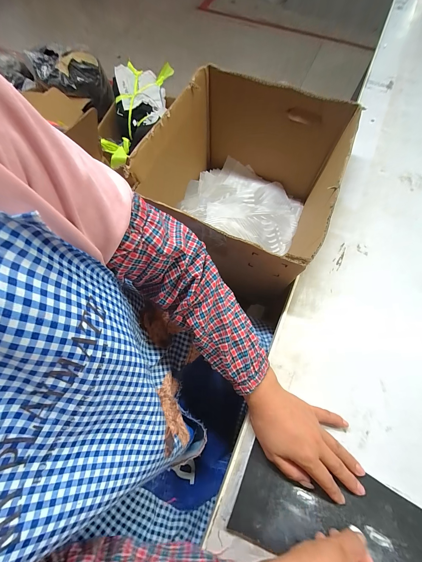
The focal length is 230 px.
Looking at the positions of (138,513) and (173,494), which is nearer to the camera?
(138,513)

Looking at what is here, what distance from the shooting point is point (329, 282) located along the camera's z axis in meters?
0.415

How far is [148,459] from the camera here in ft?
0.789

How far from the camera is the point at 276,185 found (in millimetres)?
696

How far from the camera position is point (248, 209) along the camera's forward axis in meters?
0.658

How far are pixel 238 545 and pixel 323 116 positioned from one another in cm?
76.5

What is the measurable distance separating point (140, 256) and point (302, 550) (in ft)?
1.127

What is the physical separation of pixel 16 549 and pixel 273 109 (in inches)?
29.27

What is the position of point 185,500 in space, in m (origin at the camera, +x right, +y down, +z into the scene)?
(-0.041, 0.353, 0.362)

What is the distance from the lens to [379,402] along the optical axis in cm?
34.8

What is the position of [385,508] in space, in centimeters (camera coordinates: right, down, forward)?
(22.3, 29.1, 28.8)

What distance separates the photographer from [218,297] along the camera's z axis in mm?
293

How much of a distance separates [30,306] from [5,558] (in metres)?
0.160

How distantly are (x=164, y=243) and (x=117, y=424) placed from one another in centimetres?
18.7

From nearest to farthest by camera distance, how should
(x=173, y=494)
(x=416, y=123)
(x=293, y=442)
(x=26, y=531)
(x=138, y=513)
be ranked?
(x=26, y=531)
(x=293, y=442)
(x=138, y=513)
(x=173, y=494)
(x=416, y=123)

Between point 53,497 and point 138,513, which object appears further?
point 138,513

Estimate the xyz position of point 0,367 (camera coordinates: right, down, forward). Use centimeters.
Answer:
(-13.3, 5.5, 14.3)

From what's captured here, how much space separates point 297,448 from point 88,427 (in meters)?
0.241

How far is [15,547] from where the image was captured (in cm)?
14.7

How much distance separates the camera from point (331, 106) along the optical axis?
1.563 ft

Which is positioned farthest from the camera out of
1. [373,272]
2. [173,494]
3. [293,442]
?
[373,272]

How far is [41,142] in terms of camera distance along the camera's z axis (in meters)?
0.146

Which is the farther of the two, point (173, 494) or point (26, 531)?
point (173, 494)
